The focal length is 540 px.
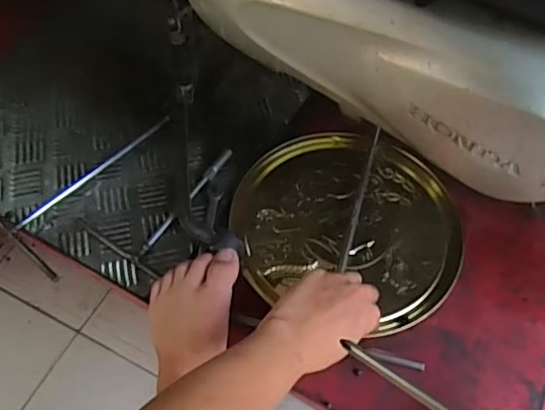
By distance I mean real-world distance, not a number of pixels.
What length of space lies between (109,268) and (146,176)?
0.128m

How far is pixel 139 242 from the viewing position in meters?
0.616

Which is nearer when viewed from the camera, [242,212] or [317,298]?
[317,298]

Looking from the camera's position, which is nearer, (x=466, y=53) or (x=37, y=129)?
(x=466, y=53)

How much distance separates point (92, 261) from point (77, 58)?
1.012 feet

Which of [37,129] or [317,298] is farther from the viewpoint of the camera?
[37,129]

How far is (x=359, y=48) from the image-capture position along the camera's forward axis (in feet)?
1.247

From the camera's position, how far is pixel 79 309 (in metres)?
0.907

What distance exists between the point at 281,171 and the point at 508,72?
364 millimetres

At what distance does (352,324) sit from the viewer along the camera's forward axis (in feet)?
1.557

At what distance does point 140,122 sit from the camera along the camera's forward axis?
72.2 cm

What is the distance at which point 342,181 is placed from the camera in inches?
25.92

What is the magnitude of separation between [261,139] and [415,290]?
0.274 metres

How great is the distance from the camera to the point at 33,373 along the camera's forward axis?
85.9cm

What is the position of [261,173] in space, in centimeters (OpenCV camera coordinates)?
(-1.3, -3.9, 67.5)

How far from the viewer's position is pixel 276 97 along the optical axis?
0.745 meters

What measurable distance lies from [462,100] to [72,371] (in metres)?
0.751

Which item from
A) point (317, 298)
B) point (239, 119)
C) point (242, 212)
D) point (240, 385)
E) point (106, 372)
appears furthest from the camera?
point (106, 372)

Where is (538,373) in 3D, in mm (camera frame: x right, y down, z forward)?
(268, 169, 548)

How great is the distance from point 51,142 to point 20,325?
36.7cm

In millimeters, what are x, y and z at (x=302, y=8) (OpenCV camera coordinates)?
(21, -137, 379)

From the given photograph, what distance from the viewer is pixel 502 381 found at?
1.792 feet

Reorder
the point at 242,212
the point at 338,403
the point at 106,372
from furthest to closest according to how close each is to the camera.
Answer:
the point at 106,372 > the point at 242,212 > the point at 338,403
